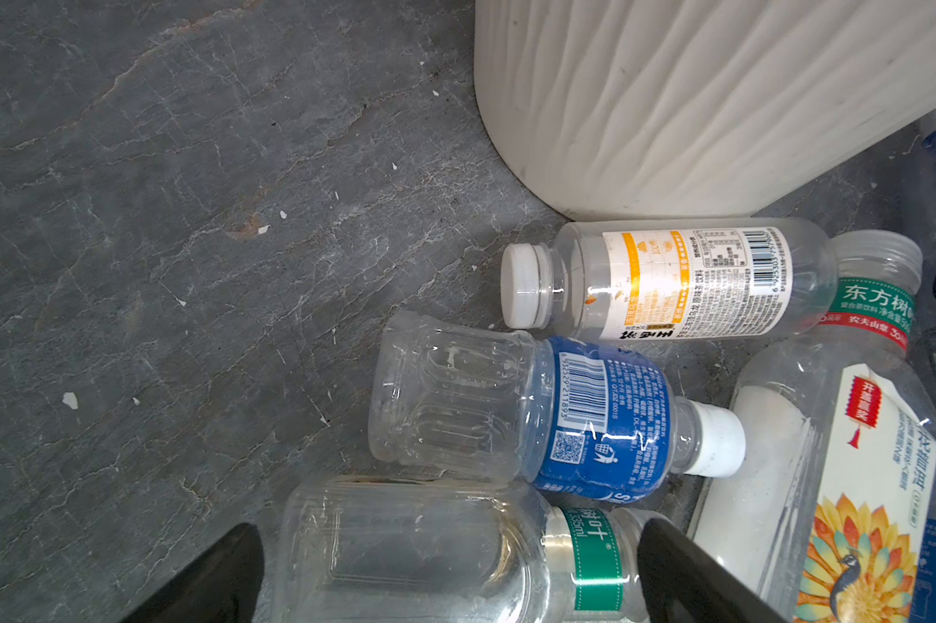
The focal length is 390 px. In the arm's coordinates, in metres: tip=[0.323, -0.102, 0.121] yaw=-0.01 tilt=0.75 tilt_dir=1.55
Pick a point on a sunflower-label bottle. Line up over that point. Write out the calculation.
Sunflower-label bottle: pixel (812, 525)
Spot straight below the gripper: (445, 516)
Gap right in the image ≈ 0.136 m
Gap up in the image ≈ -0.003 m
Image right, in the arm's axes = (cos(yaw), sin(yaw)) = (cos(-0.01), sin(-0.01)) = (1.000, -0.010)
Image up, in the arm's axes = (-sin(yaw), cos(yaw)) = (0.010, 1.000)
Move = gap right · image right + gap up · image up = 0.136 · (1.000, -0.010) + (-0.003) · (0.010, 1.000) = (0.136, -0.004) m
Goal = tip + move = (0.323, -0.102) + (0.136, -0.004) = (0.459, -0.106) m
Distance to move = √(0.136² + (-0.004)²) = 0.136 m
Already lined up (within 0.02 m)? 0.136 ≥ 0.02, so no
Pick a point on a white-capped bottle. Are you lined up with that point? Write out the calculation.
White-capped bottle: pixel (696, 277)
Spot straight below the gripper: (445, 516)
Gap right in the image ≈ 0.110 m
Gap up in the image ≈ 0.090 m
Image right, in the arm's axes = (cos(yaw), sin(yaw)) = (cos(-0.01), sin(-0.01)) = (1.000, -0.010)
Image up, in the arm's axes = (-sin(yaw), cos(yaw)) = (0.010, 1.000)
Move = gap right · image right + gap up · image up = 0.110 · (1.000, -0.010) + 0.090 · (0.010, 1.000) = (0.111, 0.089) m
Goal = tip + move = (0.323, -0.102) + (0.111, 0.089) = (0.434, -0.013) m
Distance to move = √(0.111² + 0.089²) = 0.142 m
Lined up (within 0.02 m)? 0.142 ≥ 0.02, so no
